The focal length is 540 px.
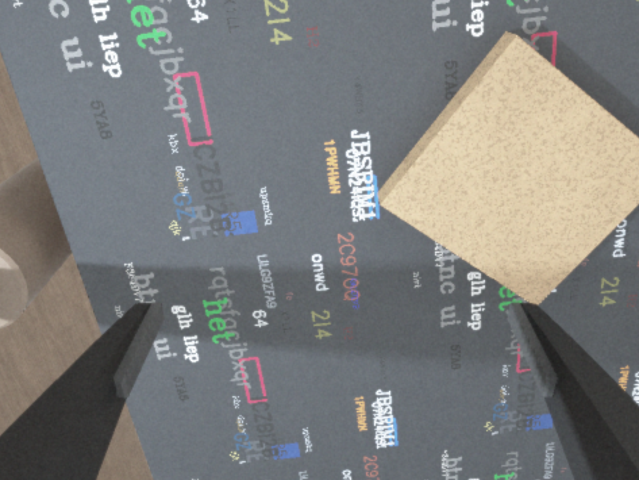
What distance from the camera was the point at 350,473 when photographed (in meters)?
0.563

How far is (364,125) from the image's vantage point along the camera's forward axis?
0.392 meters

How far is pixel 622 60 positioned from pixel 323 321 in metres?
0.310

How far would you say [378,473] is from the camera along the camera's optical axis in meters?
0.564

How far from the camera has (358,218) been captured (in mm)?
427

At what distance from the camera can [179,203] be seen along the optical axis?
0.420 metres

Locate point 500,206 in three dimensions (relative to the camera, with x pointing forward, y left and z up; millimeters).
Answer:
(398, -136, 26)

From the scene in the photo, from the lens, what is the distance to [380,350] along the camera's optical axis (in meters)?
0.490

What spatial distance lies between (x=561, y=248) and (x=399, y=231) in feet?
0.417

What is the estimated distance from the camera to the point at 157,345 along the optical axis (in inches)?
19.01

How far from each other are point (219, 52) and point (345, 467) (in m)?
0.418

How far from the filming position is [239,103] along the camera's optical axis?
38.3cm

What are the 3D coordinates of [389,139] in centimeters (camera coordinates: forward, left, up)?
(39.7, -5.3, 7.5)
